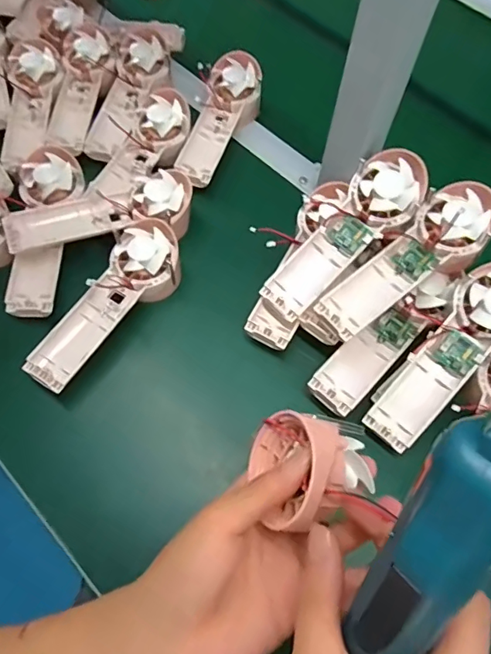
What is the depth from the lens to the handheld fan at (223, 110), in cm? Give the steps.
Edge pixels: (247, 52), (195, 187)
Real size across the line of sight ≈ 16.2 cm
Apparent size = √((247 − 195)² + (187 − 52)²) = 145 px
Focal length ≈ 470 px
Depth = focal length × real size / apparent size = 470 × 16.2 / 145 = 52.5 cm
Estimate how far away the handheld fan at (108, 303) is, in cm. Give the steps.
Edge pixels: (171, 227), (49, 390)
Real size across the line of sight ≈ 18.5 cm
Apparent size = √((171 − 49)² + (390 − 227)²) = 204 px
Depth = focal length × real size / apparent size = 470 × 18.5 / 204 = 42.6 cm
